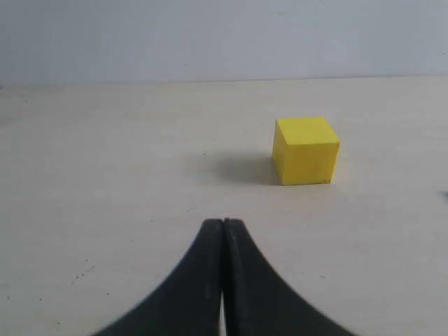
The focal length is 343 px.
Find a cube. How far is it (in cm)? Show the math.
Location: (305, 149)
Edges: (305, 117), (308, 184)
Size in pixels = sqrt((308 - 305)**2 + (184 - 117)**2) = 67 px
Actual size ~ 8.0 cm
Depth = focal length * actual size / size in pixels = 343 * 8.0 / 67 = 41.0 cm
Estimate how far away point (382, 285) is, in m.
0.299
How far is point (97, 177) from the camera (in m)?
0.425
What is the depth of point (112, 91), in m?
0.635
